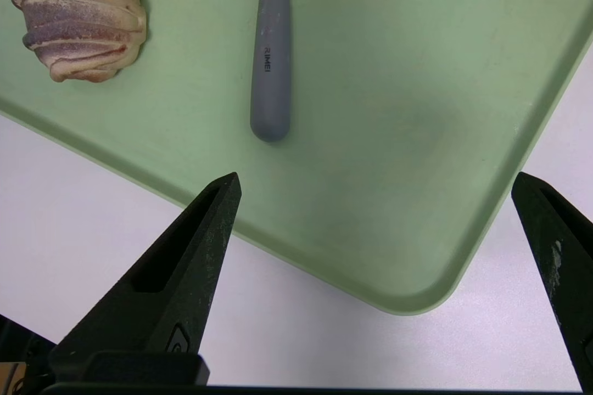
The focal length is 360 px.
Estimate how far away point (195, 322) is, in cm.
8.3
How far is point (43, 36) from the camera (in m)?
0.196
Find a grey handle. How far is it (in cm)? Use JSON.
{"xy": [272, 51], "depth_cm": 20.0}
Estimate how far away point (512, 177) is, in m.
0.212
